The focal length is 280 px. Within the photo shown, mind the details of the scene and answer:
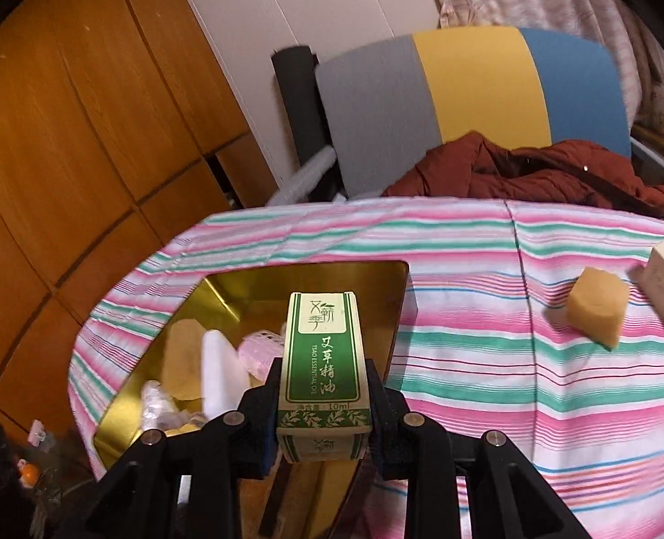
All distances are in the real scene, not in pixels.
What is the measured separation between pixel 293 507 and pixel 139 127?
1.097 meters

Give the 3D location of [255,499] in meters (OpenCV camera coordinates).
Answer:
(-0.048, 0.146, 0.127)

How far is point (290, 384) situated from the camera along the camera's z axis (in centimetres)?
9.3

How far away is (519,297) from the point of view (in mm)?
211

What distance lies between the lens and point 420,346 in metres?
0.215

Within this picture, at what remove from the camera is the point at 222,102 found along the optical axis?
1.076 meters

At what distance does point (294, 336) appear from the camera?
0.112m

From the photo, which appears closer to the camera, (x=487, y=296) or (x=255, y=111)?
(x=487, y=296)

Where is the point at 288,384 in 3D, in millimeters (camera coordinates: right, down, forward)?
(-15, 41, 93)

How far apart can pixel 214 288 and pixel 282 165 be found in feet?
3.914

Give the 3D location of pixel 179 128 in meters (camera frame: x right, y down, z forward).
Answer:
(-0.589, -0.575, 0.873)

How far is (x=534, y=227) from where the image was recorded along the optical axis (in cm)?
27.8

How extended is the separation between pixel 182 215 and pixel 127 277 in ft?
1.236

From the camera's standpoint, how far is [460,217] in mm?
334

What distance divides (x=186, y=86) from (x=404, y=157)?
3.094ft

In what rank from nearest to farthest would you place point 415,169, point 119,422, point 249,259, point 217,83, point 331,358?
point 331,358
point 119,422
point 249,259
point 415,169
point 217,83

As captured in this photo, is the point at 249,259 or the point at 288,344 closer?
the point at 288,344

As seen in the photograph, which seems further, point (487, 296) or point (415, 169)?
point (415, 169)

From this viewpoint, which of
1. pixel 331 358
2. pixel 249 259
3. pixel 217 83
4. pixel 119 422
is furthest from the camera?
pixel 217 83

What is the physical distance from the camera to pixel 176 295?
45.7cm

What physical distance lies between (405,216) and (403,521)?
13.88 inches

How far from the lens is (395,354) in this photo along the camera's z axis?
6.52 inches

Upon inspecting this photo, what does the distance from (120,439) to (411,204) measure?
0.500 metres
